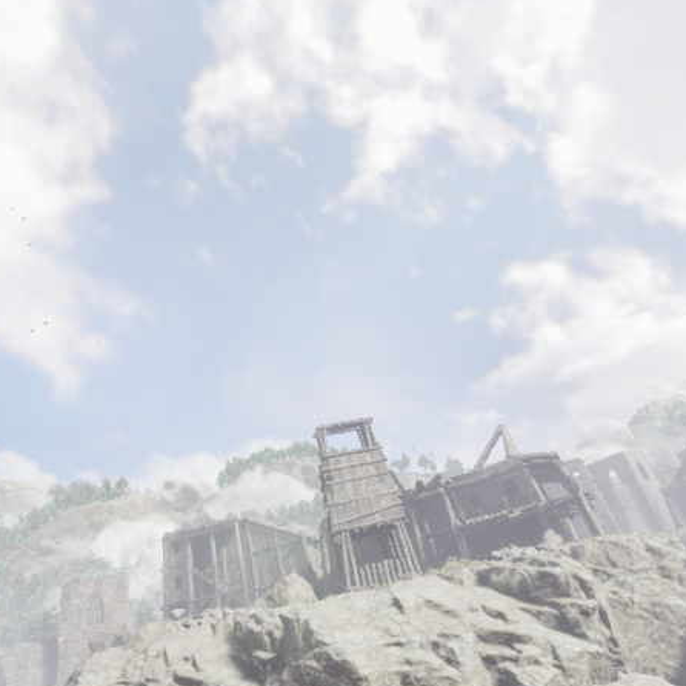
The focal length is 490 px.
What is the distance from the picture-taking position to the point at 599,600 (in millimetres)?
17136

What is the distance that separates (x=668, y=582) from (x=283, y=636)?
14.3 m

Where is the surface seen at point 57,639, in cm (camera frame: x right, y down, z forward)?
(-2707, 2841, 4548)

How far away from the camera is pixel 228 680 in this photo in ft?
48.1

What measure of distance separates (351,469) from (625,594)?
41.3 ft

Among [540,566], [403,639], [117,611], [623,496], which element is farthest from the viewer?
[623,496]

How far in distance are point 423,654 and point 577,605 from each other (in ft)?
19.6

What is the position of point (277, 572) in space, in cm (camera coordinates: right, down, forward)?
(-561, 1976, 4127)

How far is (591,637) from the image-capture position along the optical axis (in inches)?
646

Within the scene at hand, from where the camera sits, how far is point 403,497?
105 ft

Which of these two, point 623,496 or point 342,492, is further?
point 623,496

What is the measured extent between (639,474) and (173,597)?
64554 mm

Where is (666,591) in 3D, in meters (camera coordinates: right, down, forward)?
(11.73, 9.20, 18.33)

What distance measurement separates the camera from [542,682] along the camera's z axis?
14.3 meters

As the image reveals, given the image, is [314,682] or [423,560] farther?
[423,560]

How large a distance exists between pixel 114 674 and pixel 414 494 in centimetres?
2010

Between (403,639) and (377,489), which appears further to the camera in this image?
(377,489)

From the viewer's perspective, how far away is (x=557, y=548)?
2091cm

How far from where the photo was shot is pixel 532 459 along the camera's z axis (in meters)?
30.8

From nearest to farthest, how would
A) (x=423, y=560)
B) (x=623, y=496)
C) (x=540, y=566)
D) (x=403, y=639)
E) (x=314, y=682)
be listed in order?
1. (x=314, y=682)
2. (x=403, y=639)
3. (x=540, y=566)
4. (x=423, y=560)
5. (x=623, y=496)

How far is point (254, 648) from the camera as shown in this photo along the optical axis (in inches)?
607

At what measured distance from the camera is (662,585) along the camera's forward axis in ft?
60.7

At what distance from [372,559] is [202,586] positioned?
18.3m
